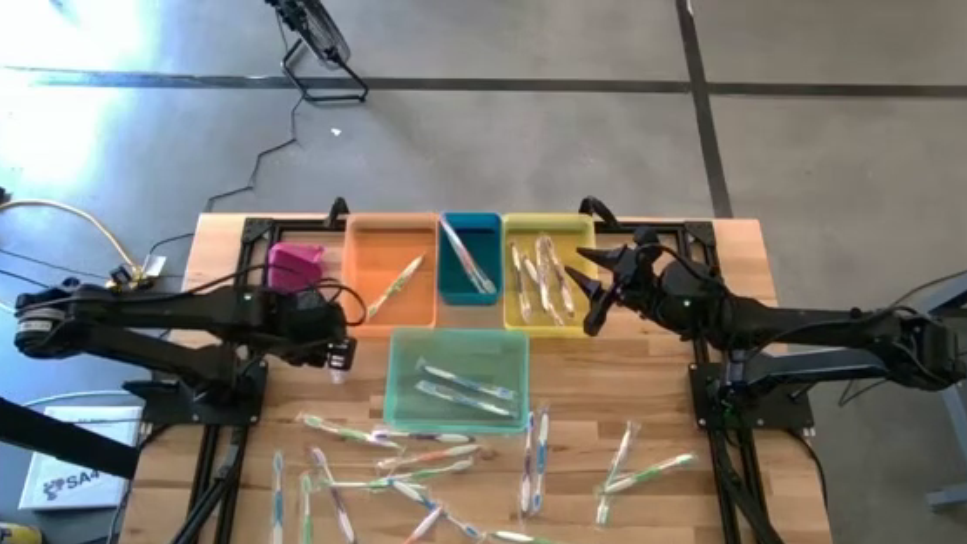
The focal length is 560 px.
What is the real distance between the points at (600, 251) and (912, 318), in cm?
41.2
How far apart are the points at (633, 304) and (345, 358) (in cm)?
45.2
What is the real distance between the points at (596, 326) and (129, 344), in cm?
67.6
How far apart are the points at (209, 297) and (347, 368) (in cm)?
24.2
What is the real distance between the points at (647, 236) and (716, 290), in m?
0.156
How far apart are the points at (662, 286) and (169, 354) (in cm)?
75.0
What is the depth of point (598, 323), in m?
0.816
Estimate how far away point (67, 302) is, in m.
0.725
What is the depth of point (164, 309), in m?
0.705
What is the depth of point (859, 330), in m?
0.709
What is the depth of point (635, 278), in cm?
77.9
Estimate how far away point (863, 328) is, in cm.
70.8
